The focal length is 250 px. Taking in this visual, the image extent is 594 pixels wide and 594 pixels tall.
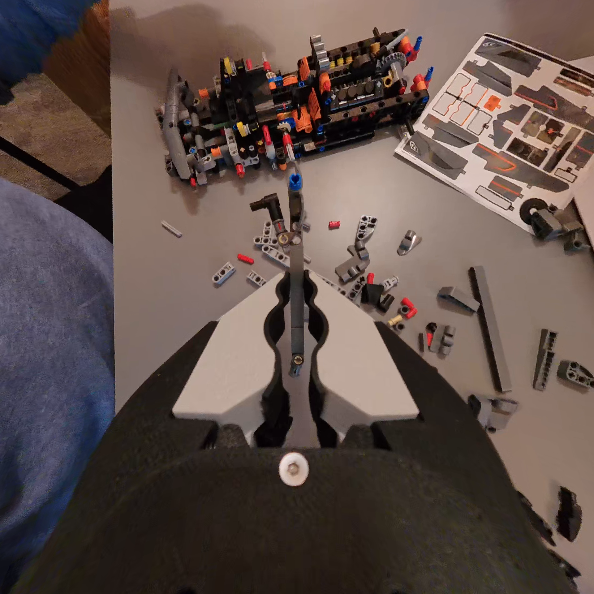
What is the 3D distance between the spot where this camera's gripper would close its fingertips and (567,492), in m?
0.255

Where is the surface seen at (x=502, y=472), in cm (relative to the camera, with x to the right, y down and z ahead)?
(4.4, 3.7, 5.3)

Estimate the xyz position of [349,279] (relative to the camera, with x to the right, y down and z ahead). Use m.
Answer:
(0.047, -0.016, 0.224)

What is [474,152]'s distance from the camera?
0.757ft

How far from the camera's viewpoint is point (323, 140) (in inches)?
9.33

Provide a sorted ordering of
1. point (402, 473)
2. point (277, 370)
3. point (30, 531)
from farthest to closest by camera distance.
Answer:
point (30, 531) → point (277, 370) → point (402, 473)

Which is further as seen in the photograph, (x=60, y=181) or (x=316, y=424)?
(x=60, y=181)

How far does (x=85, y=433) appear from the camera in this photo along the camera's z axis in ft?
0.673

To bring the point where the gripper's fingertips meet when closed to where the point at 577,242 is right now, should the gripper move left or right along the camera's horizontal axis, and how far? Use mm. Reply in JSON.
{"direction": "right", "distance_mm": 234}

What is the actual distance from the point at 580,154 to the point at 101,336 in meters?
0.456

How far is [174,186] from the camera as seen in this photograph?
0.829 ft

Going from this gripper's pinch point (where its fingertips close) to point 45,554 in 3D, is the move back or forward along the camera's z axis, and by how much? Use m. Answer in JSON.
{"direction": "back", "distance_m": 0.110}

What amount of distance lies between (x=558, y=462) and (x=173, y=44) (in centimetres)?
53.8

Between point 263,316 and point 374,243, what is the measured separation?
0.166 m

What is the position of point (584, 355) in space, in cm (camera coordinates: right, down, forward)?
(23.1, 4.7, 20.0)

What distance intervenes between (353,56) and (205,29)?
183 mm

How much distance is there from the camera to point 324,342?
0.085m

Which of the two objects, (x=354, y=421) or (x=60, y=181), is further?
(x=60, y=181)

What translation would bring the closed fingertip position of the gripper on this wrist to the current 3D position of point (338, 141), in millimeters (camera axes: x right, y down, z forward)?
(39, -132, 84)

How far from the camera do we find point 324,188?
0.787 feet

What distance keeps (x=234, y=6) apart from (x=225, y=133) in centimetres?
18.6

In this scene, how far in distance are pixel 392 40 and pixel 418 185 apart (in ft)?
0.437

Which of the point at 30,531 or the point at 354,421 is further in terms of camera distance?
the point at 30,531

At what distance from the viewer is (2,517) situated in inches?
6.49

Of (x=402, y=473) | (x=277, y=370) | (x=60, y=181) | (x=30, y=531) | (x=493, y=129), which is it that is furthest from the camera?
(x=60, y=181)

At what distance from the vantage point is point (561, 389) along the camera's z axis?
0.650 ft

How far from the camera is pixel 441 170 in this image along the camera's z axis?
231 mm
